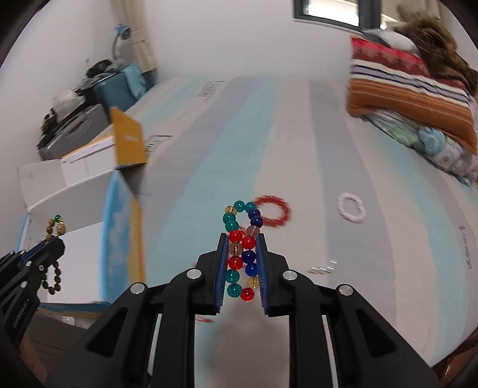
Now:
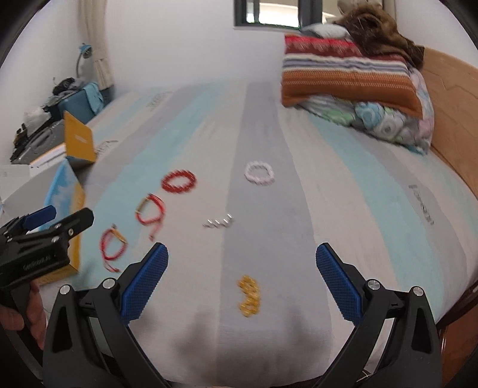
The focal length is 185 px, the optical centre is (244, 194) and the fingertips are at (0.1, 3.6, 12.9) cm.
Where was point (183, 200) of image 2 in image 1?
[281, 237]
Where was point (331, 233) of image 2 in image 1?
[410, 280]
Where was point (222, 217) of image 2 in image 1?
[326, 263]
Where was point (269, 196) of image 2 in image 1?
[363, 238]
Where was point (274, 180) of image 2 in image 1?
[365, 218]
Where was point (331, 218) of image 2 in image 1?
[409, 264]
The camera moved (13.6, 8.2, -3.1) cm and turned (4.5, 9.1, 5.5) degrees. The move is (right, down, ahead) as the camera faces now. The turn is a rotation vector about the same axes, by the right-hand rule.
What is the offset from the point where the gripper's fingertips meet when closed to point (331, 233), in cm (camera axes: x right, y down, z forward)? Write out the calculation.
Match in image 1: (410, 280)
Lens distortion: too large to triangulate
Depth by eye ≈ 28.3 cm
Right of the camera ≈ 14.8 cm
Down from the camera ≈ 6.6 cm
Offset = (right, down, depth) − fingertips = (14.8, 6.6, 28.3) − (0.1, 3.6, 12.9) = (14.7, 3.0, 15.4) cm
Would closing now pinch that exact spot? no
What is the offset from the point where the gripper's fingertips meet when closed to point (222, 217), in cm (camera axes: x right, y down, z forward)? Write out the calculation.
Match in image 1: (326, 263)
Lens distortion: too large to triangulate
Depth by eye ≈ 30.8 cm
Right of the camera = (x − centre x) × depth ÷ focal length = (222 − 244) × 30.8 ÷ 185 = -3.7 cm
Down from the camera = (y − centre y) × depth ÷ focal length = (217 − 194) × 30.8 ÷ 185 = 3.8 cm
Offset = (right, down, depth) − fingertips = (-3.7, 3.8, 30.8) − (0.1, 3.6, 12.9) = (-3.8, 0.2, 17.9) cm
Would closing now pinch that exact spot? no
